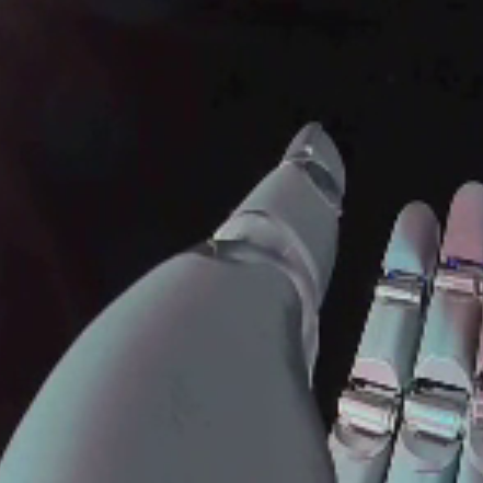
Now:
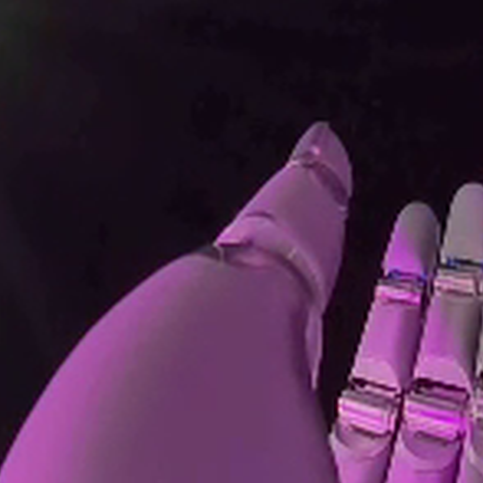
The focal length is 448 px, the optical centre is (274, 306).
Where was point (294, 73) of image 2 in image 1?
[309, 52]
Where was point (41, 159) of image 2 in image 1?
[57, 137]
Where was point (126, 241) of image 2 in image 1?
[144, 217]
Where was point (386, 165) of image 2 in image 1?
[400, 143]
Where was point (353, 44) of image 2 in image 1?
[367, 23]
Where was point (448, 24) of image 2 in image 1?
[461, 4]
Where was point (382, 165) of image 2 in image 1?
[397, 143]
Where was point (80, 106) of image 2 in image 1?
[96, 85]
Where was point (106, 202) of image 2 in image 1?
[124, 179]
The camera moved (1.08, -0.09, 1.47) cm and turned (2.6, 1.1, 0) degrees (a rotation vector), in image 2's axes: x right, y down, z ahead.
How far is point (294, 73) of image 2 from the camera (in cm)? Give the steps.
Match in image 1: (309, 52)
Lens distortion: too large to triangulate
Depth ≈ 60.6 cm
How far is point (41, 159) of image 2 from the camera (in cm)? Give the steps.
Match in image 1: (57, 137)
Lens distortion: too large to triangulate
Depth ≈ 71.1 cm
